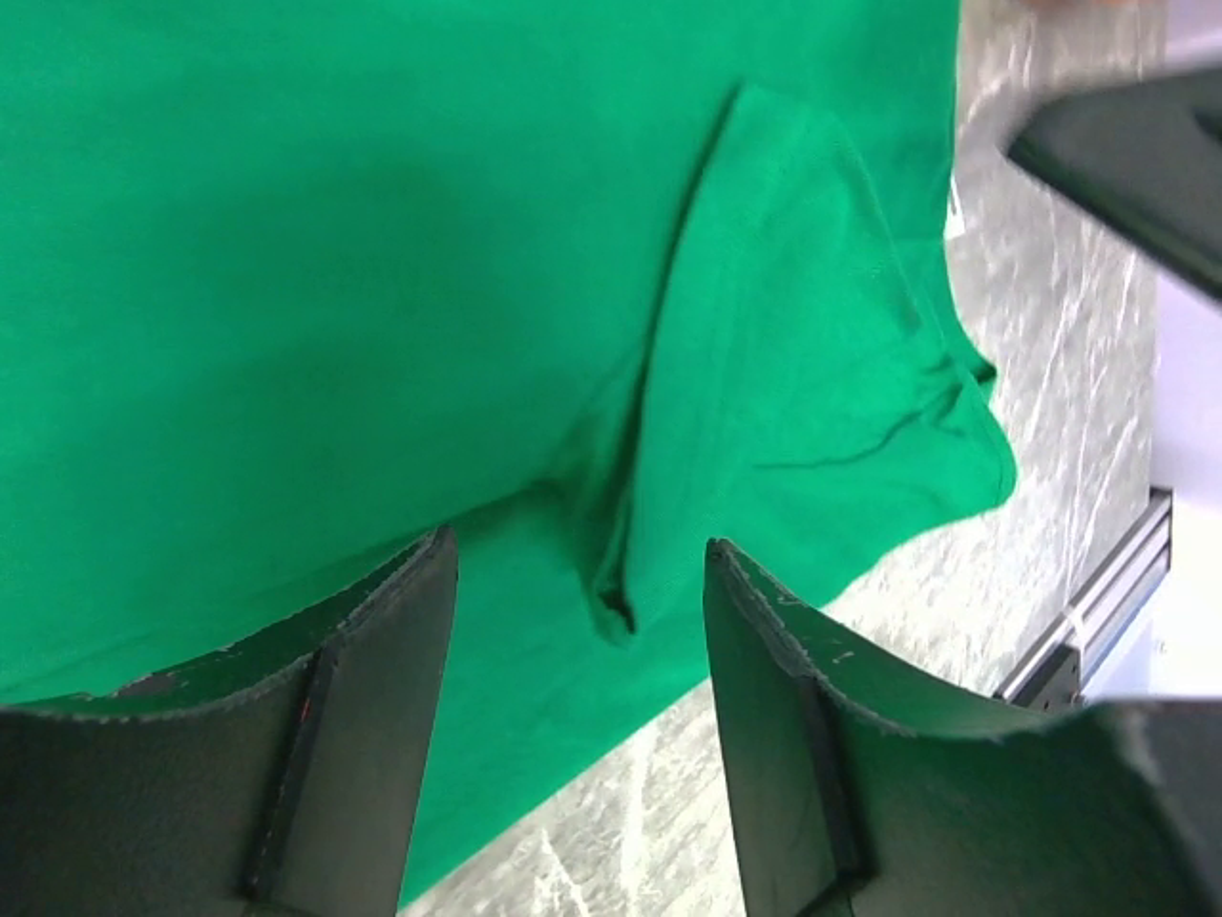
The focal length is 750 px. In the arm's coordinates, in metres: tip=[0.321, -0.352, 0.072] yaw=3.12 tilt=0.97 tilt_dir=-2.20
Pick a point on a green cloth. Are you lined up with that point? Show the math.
Green cloth: pixel (575, 281)
Spot straight below the gripper: (456, 510)
Offset right in the picture ≈ 0.034 m
Offset up in the picture ≈ 0.058 m
Picture right, in the arm's axes = (cos(yaw), sin(yaw)) = (cos(3.12), sin(3.12)) = (-1.000, 0.022)
Picture up, in the arm's axes = (-sin(yaw), cos(yaw)) = (-0.022, -1.000)
Move = offset right × picture right + offset up × picture up = 0.034 × (-1.000, 0.022) + 0.058 × (-0.022, -1.000) = (-0.035, -0.057) m
Goal = tip + move = (0.321, -0.352) + (-0.035, -0.057) = (0.286, -0.409) m
Length of the move = √((-0.035)² + (-0.057)²) = 0.067 m
Lined up (within 0.02 m)? 0.067 ≥ 0.02, so no
